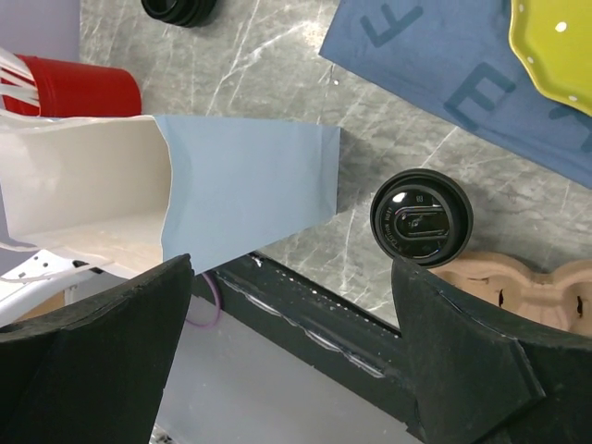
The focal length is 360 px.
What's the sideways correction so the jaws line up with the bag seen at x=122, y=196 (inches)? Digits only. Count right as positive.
-7.8
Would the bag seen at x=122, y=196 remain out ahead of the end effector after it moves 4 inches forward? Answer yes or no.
yes
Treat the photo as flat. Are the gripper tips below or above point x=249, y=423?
above
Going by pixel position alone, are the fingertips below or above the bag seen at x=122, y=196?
below
